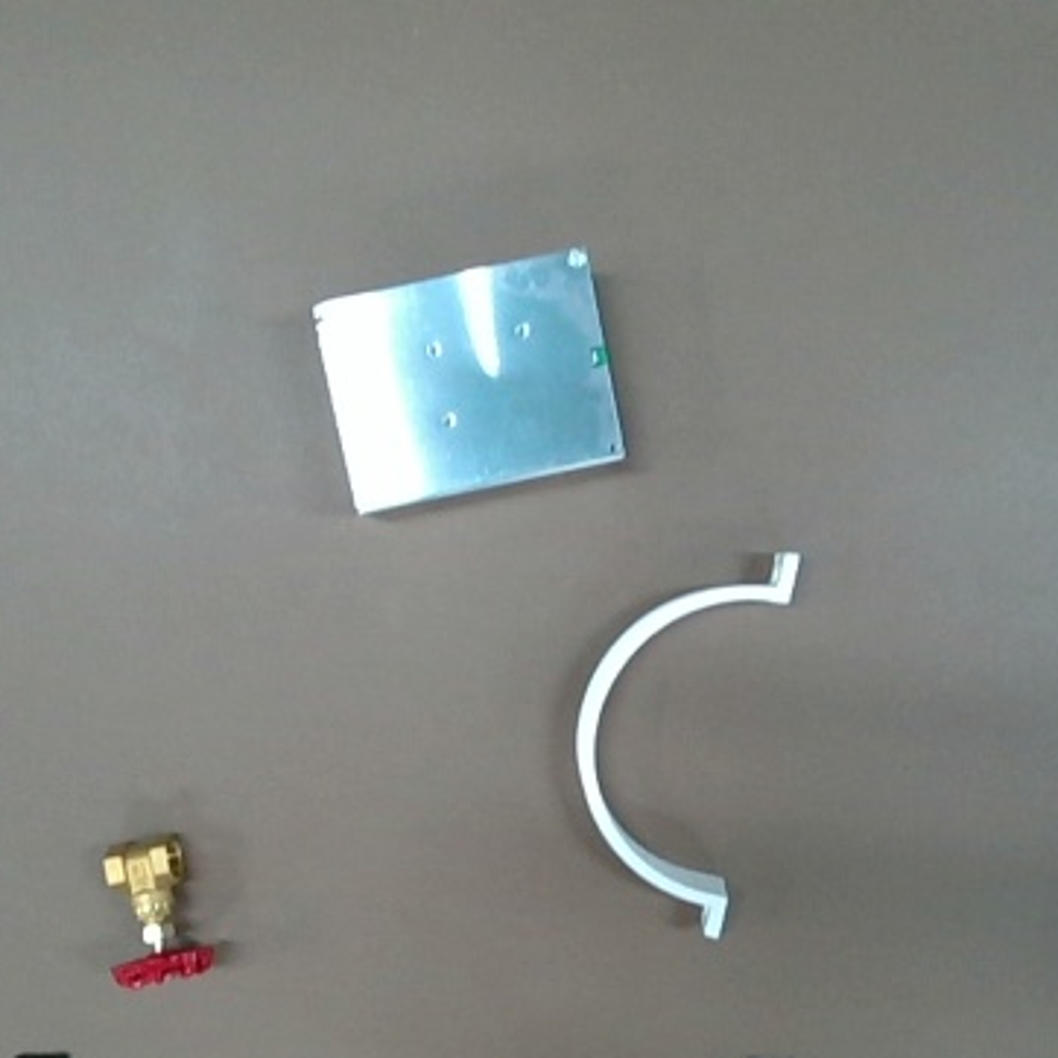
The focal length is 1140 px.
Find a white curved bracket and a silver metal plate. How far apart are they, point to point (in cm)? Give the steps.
White curved bracket: pixel (682, 884), depth ≈ 58.1 cm
Silver metal plate: pixel (466, 381), depth ≈ 53.0 cm
Gap across the image ≈ 26.8 cm
Depth gap = 58.1 - 53.0 = 5.1 cm
Straight-line distance = √(gap across the image² + depth gap²) = √(26.8² + 5.1²) = 27.3 cm
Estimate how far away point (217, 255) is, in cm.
56.0
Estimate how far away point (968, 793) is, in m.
0.60
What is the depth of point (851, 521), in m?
0.58
